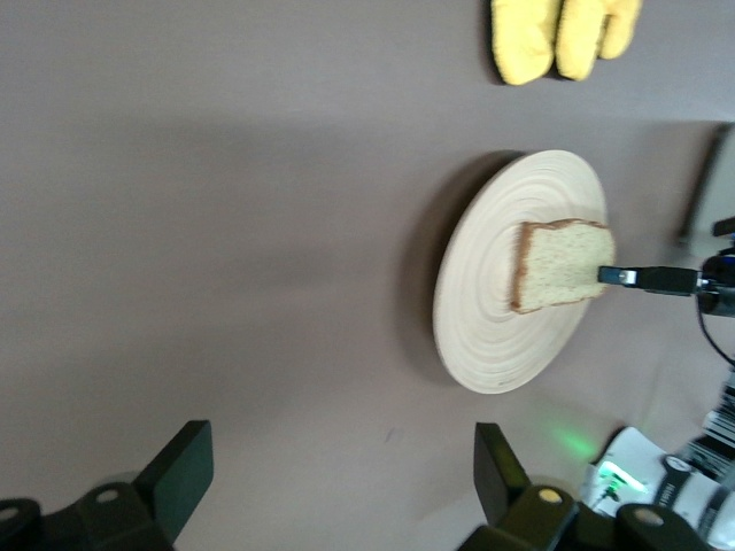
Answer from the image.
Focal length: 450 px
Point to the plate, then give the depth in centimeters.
<494, 333>, 55.7 cm

